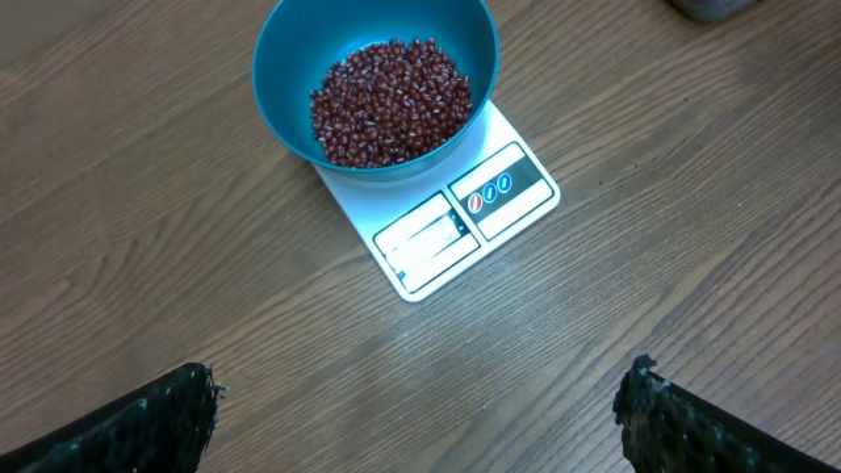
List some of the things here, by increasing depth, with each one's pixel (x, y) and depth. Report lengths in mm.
- blue bowl: [295, 49], 325 mm
- red bean: [392, 103], 326 mm
- white digital kitchen scale: [425, 230], 341 mm

